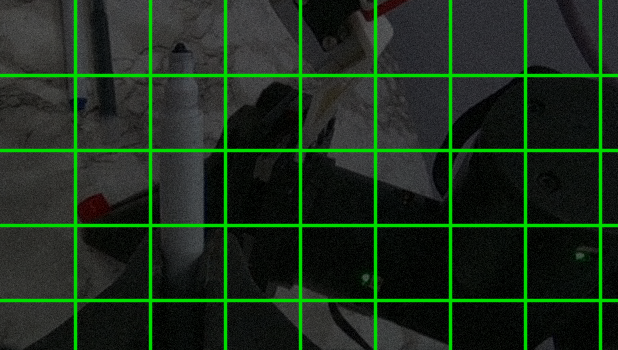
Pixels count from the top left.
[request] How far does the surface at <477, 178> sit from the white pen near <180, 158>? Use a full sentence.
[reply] The surface at <477, 178> lies at a distance from the white pen near <180, 158> of about 10.6 cm.
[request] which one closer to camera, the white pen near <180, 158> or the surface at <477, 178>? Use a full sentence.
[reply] Out of the white pen near <180, 158> and the surface at <477, 178>, closest to the camera is the white pen near <180, 158>.
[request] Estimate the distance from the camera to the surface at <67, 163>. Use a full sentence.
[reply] The camera sees the surface at <67, 163> at a depth of 29.5 cm.
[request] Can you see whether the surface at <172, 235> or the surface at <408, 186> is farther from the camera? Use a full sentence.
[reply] For the surface at <172, 235> versus the surface at <408, 186>, the deeper object is the surface at <408, 186>.
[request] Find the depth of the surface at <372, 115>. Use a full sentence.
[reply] From where the picture was taken, the surface at <372, 115> is about 70.2 cm away.
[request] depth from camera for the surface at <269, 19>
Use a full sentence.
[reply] In camera coordinates, the surface at <269, 19> has a depth of 53.7 cm.
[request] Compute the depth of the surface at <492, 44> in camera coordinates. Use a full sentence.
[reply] From the lens, the surface at <492, 44> is about 82.6 cm away.
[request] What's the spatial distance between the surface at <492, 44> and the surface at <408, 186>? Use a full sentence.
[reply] The 3D distance between the surface at <492, 44> and the surface at <408, 186> comes to 23.8 cm.
